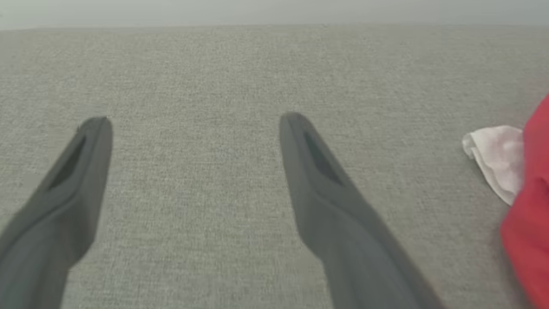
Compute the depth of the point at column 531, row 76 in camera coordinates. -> 33.1 centimetres
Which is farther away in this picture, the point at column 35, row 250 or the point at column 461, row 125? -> the point at column 461, row 125
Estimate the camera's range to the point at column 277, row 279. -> 19.5 centimetres
